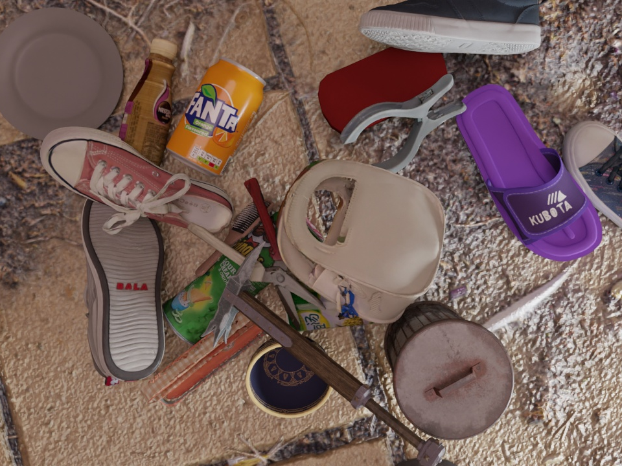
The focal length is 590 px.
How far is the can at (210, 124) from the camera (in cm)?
77.2
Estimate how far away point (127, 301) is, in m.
0.725
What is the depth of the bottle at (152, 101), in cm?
77.9
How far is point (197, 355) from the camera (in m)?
0.767
